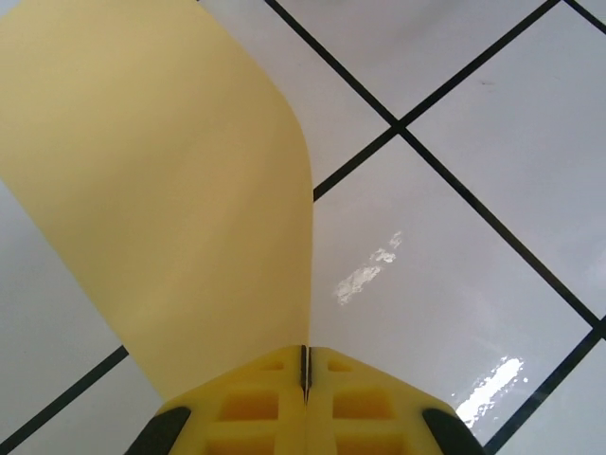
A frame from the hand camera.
> For this image, is the point at x=432, y=407 less than 10 cm away from the camera? Return a boolean.
True
> Camera-to-sheet at pixel x=162, y=190 range? Reply in plain English.
13.8 cm from the camera.
> depth from camera for the point at x=260, y=112
Reply in plain English.
Roughly 14.6 cm.
> Work out how far the point at x=133, y=327 is from the camera's viewpoint. Reply in plain English.
It's 12.6 cm away.
